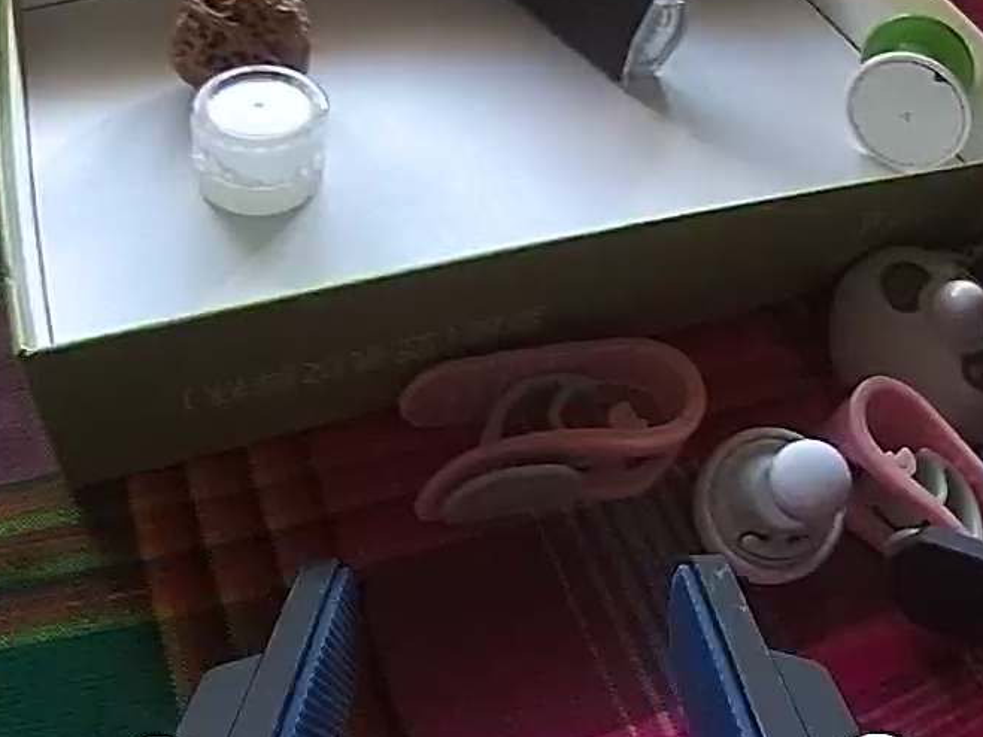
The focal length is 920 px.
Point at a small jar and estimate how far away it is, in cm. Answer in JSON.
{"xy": [257, 126], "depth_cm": 16.6}
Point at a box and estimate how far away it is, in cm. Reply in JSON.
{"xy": [506, 193], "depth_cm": 19.2}
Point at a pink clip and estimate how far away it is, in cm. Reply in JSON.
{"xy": [588, 421], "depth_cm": 14.7}
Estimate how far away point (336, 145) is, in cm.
19.2
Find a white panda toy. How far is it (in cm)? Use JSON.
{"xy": [912, 314], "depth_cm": 17.0}
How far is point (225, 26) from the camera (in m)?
0.175
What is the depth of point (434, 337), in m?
0.144
